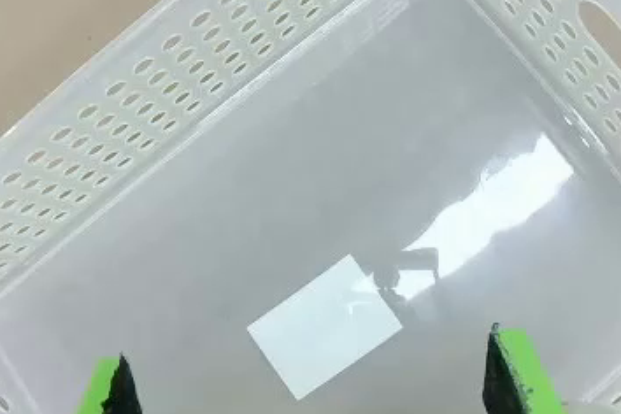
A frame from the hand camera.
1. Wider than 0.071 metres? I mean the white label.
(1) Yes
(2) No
2
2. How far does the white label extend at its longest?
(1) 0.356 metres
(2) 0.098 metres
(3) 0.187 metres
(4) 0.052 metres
4
